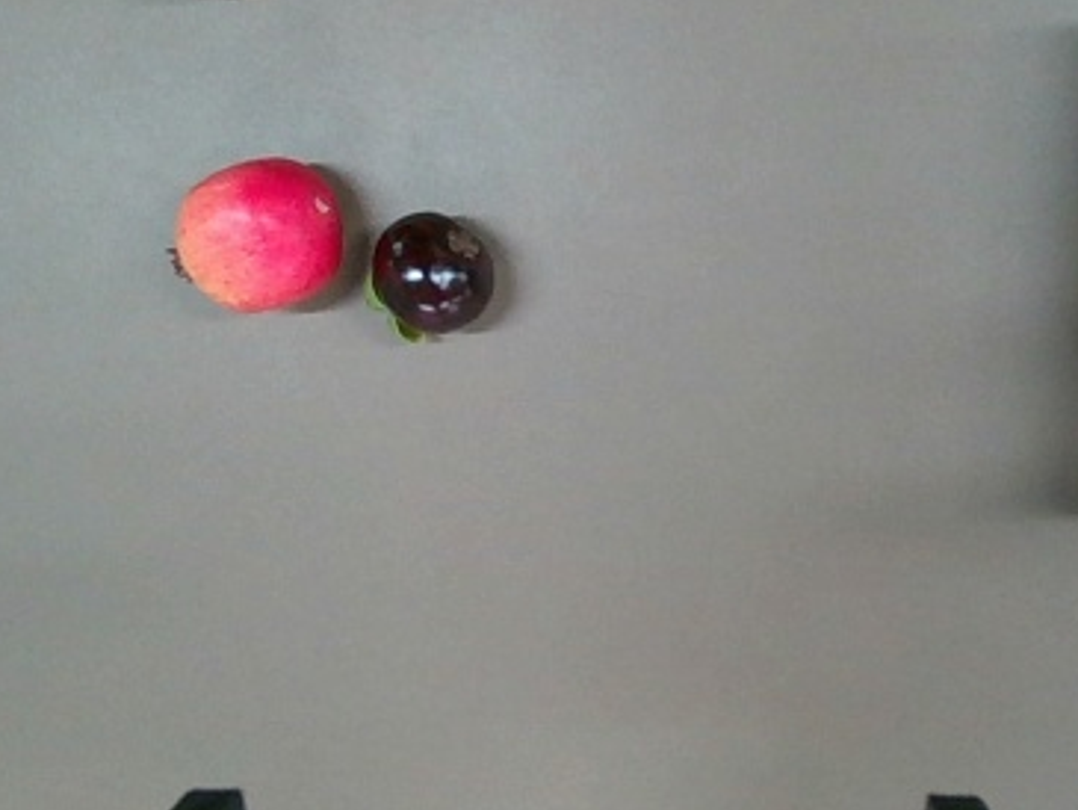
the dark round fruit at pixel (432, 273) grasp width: 0.061 metres
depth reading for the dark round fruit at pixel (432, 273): 0.555 metres
